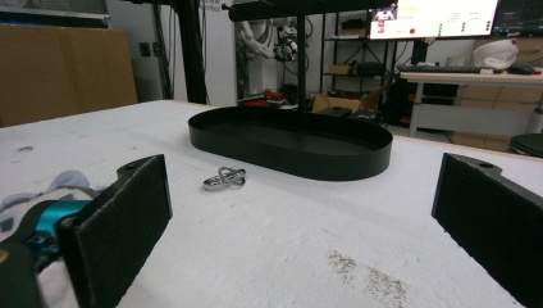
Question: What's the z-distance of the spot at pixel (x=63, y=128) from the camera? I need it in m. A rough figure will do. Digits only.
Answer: 0.5

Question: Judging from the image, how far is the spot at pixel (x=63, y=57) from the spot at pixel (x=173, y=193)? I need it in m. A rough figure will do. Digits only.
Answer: 1.9

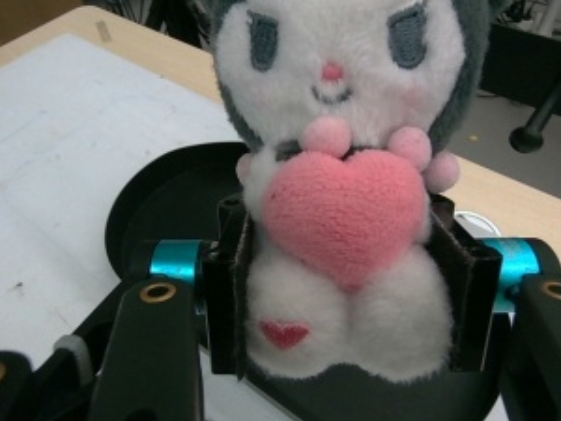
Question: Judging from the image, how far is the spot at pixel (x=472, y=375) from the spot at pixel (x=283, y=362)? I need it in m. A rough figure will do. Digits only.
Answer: 0.2

